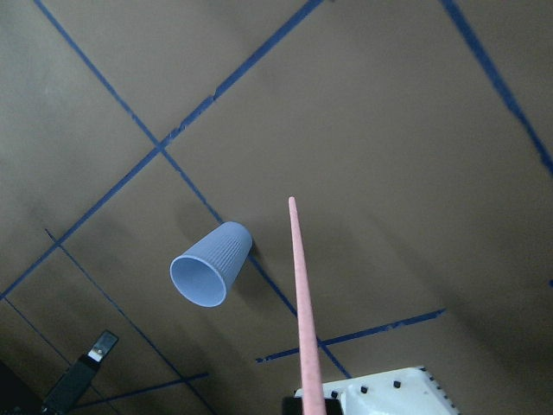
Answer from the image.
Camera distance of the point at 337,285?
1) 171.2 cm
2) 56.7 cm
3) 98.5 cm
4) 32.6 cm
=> 2)
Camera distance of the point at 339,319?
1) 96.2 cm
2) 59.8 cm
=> 2)
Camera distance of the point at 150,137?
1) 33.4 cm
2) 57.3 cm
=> 2)
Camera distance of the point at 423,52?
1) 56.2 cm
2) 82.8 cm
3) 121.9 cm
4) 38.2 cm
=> 4)
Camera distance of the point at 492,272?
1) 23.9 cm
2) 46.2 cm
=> 2)
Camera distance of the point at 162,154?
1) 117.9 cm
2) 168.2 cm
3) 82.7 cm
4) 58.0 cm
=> 4)
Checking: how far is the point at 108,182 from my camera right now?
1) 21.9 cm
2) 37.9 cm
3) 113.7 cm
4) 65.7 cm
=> 4)
